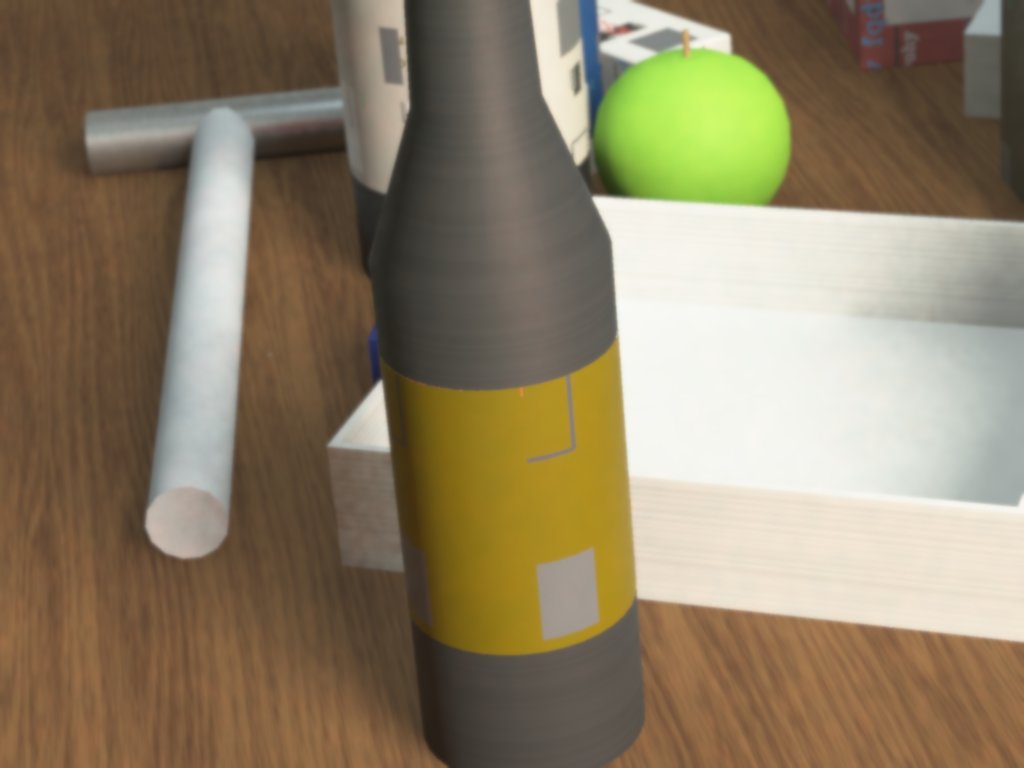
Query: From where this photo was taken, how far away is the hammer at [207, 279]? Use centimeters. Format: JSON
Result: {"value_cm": 92.0}
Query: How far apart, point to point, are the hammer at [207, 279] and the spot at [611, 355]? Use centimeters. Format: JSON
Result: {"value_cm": 30.6}
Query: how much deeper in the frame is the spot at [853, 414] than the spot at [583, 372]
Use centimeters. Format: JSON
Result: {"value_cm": 20.4}
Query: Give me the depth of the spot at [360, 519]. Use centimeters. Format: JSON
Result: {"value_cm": 77.8}
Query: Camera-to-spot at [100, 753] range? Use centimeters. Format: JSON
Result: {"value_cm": 71.0}
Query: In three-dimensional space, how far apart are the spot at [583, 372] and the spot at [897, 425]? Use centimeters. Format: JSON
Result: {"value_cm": 22.2}
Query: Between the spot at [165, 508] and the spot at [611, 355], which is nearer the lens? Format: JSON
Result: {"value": "spot at [611, 355]"}
